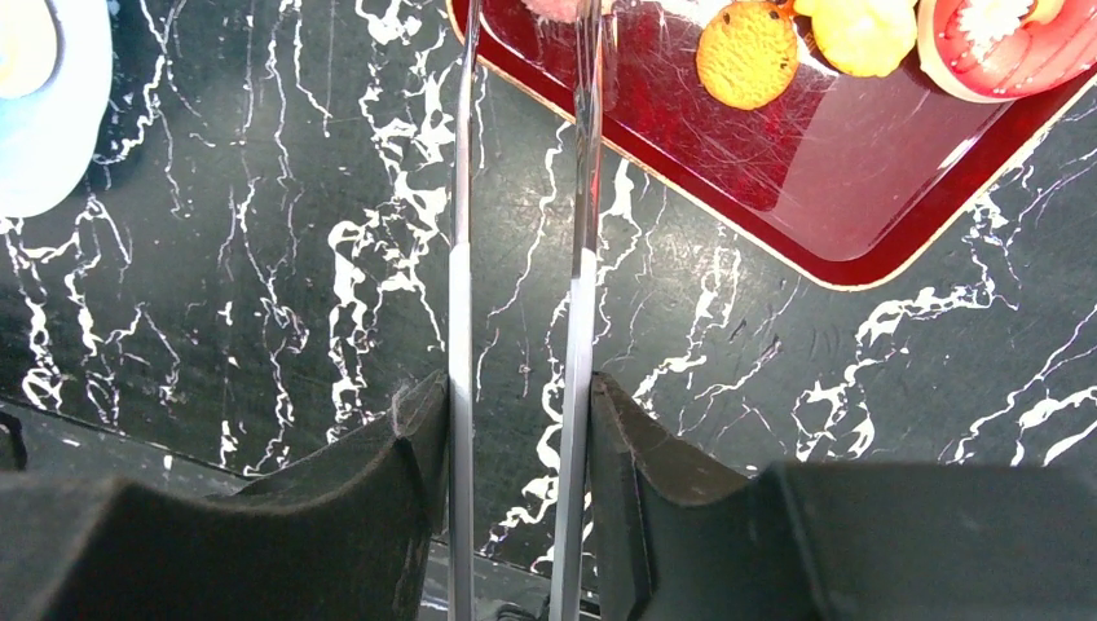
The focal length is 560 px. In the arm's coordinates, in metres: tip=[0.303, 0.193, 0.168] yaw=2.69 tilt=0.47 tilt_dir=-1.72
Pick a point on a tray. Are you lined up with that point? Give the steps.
Tray: pixel (844, 171)
Where the gripper would land: (575, 228)
Offset right in the image ≈ 0.125 m
Offset up in the image ≈ 0.032 m
Image right, in the arm's axes = (cos(yaw), sin(yaw)) = (cos(2.69), sin(2.69)) = (-0.900, 0.436)
Image up, in the arm's axes = (-sin(yaw), cos(yaw)) = (-0.436, -0.900)
Move = offset right × image right + offset up × image up = 0.125 × (-0.900, 0.436) + 0.032 × (-0.436, -0.900) = (-0.126, 0.026) m
Target = tip + move = (0.303, 0.193) + (-0.126, 0.026) = (0.177, 0.219) m
Length of the move = √((-0.126)² + 0.026²) = 0.129 m
Lined up (within 0.02 m)? 0.129 ≥ 0.02, so no
